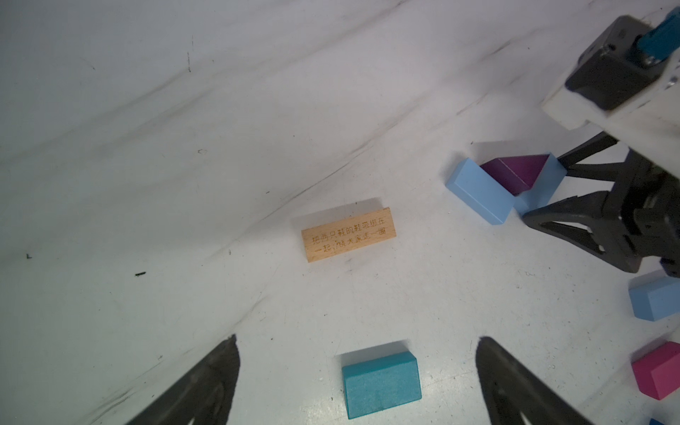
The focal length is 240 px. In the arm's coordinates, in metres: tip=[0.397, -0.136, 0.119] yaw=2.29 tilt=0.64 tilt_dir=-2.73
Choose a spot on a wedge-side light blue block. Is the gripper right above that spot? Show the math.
Wedge-side light blue block: pixel (381, 381)
Going straight down, the gripper lands at: (319, 296)
Gap right in the image ≈ 0.046 m
Gap up in the image ≈ -0.059 m
Image right, in the arm's axes = (cos(yaw), sin(yaw)) = (cos(2.29), sin(2.29)) = (-0.659, 0.752)
Image up, in the arm's axes = (-sin(yaw), cos(yaw)) = (-0.752, -0.659)
Move = gap right · image right + gap up · image up = 0.046 · (-0.659, 0.752) + (-0.059) · (-0.752, -0.659) = (0.014, 0.073) m
New position = tip + move = (0.397, -0.136) + (0.014, 0.073) = (0.411, -0.063) m
Length of the move = √(0.014² + 0.073²) = 0.074 m
Lined up (within 0.02 m)? 0.074 ≥ 0.02, so no
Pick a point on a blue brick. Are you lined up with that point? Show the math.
Blue brick: pixel (534, 198)
Going straight down, the gripper lands at: (319, 296)
Gap right in the image ≈ 0.199 m
Gap up in the image ≈ 0.078 m
Image right, in the arm's axes = (cos(yaw), sin(yaw)) = (cos(2.29), sin(2.29)) = (-0.659, 0.752)
Image up, in the arm's axes = (-sin(yaw), cos(yaw)) = (-0.752, -0.659)
Move = gap right · image right + gap up · image up = 0.199 · (-0.659, 0.752) + 0.078 · (-0.752, -0.659) = (-0.190, 0.098) m
New position = tip + move = (0.397, -0.136) + (-0.190, 0.098) = (0.207, -0.038) m
Length of the move = √((-0.190)² + 0.098²) = 0.214 m
Lined up (within 0.02 m)? 0.214 ≥ 0.02, so no
